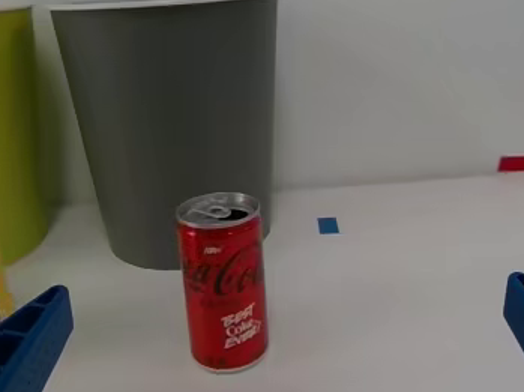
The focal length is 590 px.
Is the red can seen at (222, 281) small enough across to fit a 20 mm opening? no
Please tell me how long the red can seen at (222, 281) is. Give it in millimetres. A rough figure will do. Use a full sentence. The longest side of the red can seen at (222, 281) is approximately 114 mm.
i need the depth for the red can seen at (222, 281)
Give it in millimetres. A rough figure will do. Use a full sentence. The scene depth at the red can seen at (222, 281) is 357 mm.
